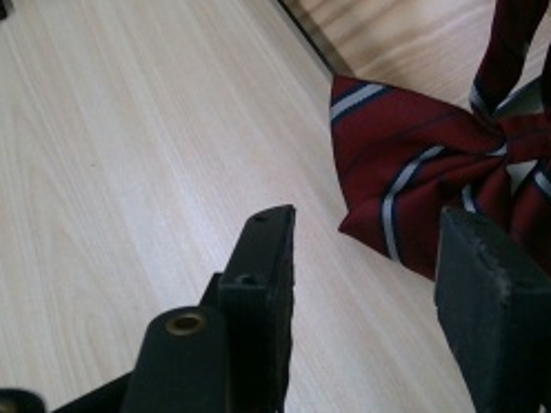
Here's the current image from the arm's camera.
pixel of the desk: (105, 143)
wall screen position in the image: Not visible.
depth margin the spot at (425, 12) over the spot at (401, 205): 4.1 cm.
